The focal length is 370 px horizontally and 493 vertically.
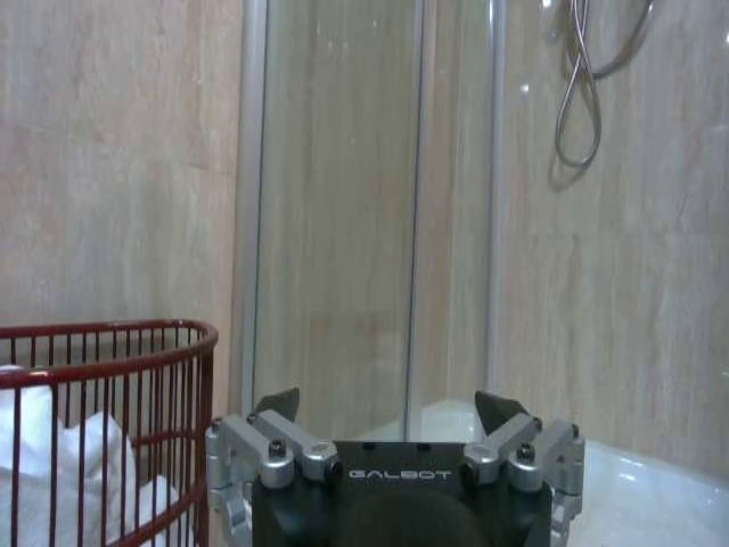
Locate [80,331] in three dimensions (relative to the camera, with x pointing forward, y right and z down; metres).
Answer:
(0.497, -0.393, 0.053)

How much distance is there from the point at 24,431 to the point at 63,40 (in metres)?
0.393

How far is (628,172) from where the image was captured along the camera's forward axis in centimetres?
99.3

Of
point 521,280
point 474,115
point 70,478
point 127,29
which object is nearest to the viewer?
point 70,478

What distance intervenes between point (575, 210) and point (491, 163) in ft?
2.478

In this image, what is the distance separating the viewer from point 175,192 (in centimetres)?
59.6

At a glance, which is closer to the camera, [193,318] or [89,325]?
[89,325]

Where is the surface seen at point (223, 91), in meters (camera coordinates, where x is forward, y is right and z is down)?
(0.648, -0.257, -0.248)

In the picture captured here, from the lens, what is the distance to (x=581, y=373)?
104.3 cm

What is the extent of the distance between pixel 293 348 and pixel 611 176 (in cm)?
94.2

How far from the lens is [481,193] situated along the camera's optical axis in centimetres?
49.4

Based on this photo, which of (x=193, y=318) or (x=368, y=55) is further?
(x=193, y=318)

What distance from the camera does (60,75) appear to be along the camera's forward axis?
19.22 inches

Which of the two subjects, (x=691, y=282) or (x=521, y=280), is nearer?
(x=691, y=282)

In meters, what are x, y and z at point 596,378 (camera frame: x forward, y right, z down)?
(1.020, 0.634, 0.210)

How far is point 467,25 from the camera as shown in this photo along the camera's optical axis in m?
0.469

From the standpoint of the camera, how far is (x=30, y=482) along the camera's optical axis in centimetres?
32.7

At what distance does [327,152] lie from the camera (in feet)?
1.910

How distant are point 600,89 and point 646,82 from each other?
104 millimetres

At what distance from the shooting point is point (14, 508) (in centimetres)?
31.4

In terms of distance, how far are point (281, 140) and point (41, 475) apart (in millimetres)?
472

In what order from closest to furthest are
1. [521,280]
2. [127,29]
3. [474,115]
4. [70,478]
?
[70,478] < [474,115] < [127,29] < [521,280]

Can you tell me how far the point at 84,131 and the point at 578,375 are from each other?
1.188 m
